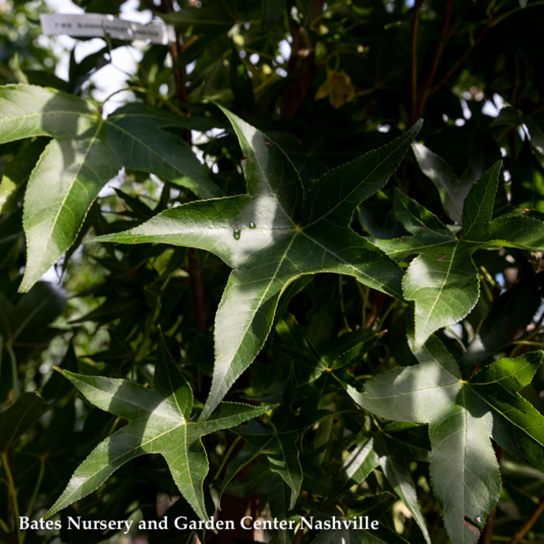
Kindly provide the distance between the spot at pixel 127,284 and the star-shaped leaf at pixel 277,239. Measure in centimeters. -> roughly 15 cm
Based on this photo, what's the distance between the spot at pixel 263,255 and the white plant tag at pixel 105,27 in centimeters? -> roughly 19 cm
Can you tell me which is farther away, the star-shaped leaf at pixel 277,239 or the white plant tag? -> the white plant tag
Distance between the spot at pixel 142,273 and the spot at pixel 18,337 please
Measure in centimeters. -> roughly 11 cm
